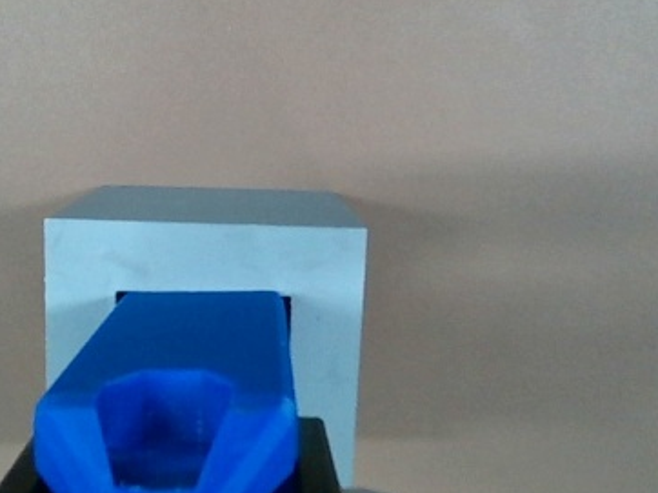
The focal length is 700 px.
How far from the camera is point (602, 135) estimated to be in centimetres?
28.3

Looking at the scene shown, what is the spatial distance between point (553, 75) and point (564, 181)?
0.135ft

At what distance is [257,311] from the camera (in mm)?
179

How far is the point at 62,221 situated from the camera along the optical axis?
7.35 inches

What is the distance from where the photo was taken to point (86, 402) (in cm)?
12.4

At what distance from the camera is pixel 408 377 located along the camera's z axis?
11.62 inches

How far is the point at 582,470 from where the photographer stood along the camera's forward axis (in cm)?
31.4

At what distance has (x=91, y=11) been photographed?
247mm

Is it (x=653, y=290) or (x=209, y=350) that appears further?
(x=653, y=290)

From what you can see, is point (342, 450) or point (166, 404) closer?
point (166, 404)

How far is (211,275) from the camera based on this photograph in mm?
194

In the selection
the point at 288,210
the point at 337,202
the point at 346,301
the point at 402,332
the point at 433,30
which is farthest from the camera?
the point at 402,332

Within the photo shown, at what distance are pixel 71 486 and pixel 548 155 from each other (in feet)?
0.729

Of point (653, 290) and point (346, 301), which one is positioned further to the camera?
point (653, 290)

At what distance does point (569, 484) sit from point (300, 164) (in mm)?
177

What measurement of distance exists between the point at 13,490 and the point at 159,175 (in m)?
0.166

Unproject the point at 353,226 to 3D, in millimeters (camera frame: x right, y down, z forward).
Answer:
(6, -6, 197)

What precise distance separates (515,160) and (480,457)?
0.406 feet

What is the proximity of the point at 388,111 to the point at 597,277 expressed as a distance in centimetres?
10.8

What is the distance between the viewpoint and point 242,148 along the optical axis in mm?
266

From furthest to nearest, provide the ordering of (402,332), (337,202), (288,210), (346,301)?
(402,332), (337,202), (288,210), (346,301)

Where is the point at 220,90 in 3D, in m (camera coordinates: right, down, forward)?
(-0.041, -0.059, 0.260)

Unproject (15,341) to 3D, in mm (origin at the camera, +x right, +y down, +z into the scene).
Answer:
(-126, 38, 271)
